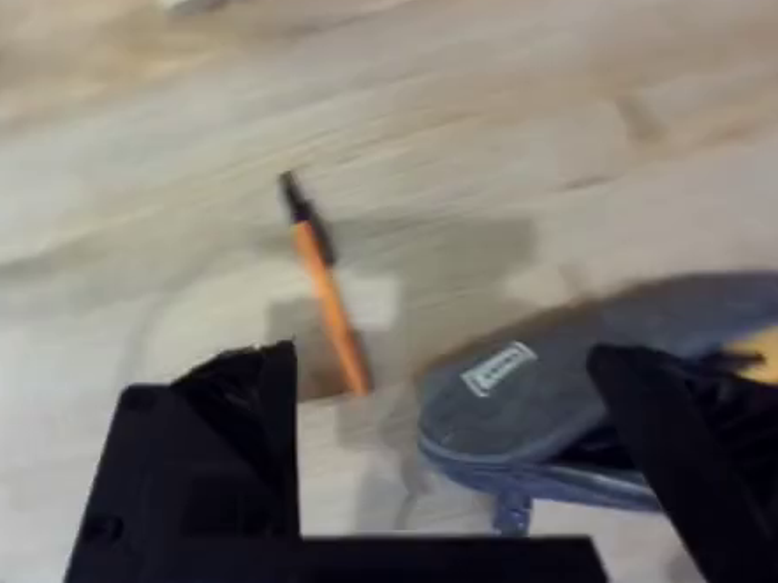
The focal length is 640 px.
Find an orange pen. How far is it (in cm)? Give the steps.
Position in the image: (326, 291)
Opposite edges: (288, 171), (363, 395)
Apparent size = √((363 − 288)² + (395 − 171)²) = 236 px
Real size ≈ 14.8 cm
Distance from the camera = focal length × real size ÷ apparent size = 640 × 14.8 ÷ 236 = 40.1 cm
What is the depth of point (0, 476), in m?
0.42
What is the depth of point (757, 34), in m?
0.39
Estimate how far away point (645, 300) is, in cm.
37.4
